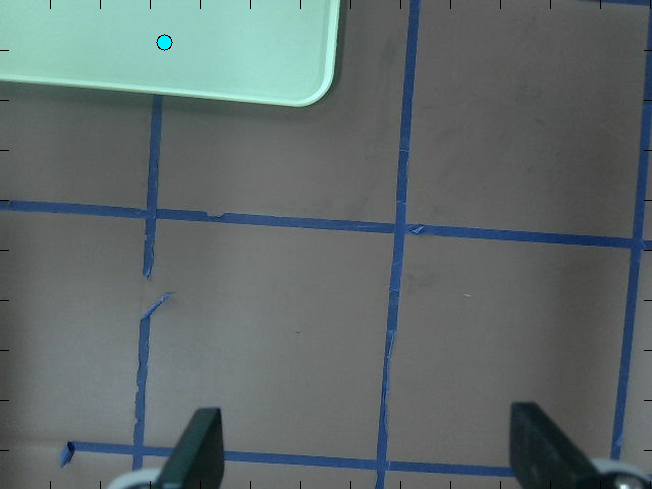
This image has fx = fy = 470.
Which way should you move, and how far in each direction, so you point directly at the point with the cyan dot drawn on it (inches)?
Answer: left 6.8 in; up 8.7 in
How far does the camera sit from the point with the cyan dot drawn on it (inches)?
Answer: ~17.8 in
